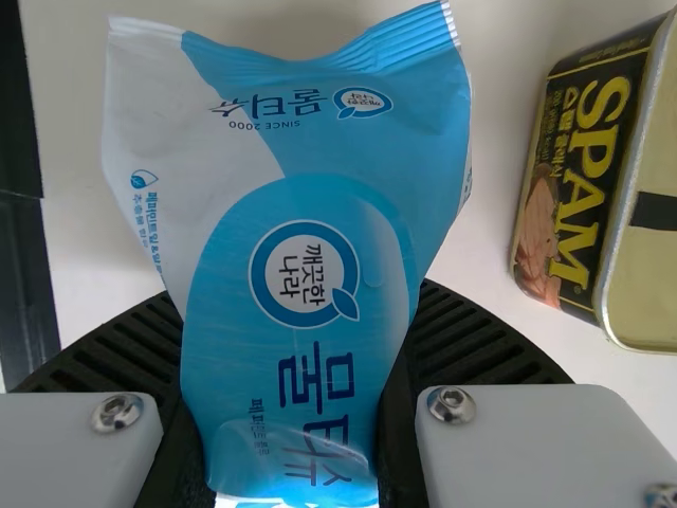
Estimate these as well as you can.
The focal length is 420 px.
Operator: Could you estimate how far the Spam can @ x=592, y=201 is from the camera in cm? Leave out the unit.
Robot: 12.5
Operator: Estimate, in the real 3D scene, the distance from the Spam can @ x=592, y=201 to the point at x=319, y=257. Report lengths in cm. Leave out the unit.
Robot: 9.7
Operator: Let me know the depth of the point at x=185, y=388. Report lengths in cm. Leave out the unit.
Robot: 7.2
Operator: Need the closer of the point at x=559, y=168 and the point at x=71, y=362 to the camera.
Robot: point at x=71, y=362
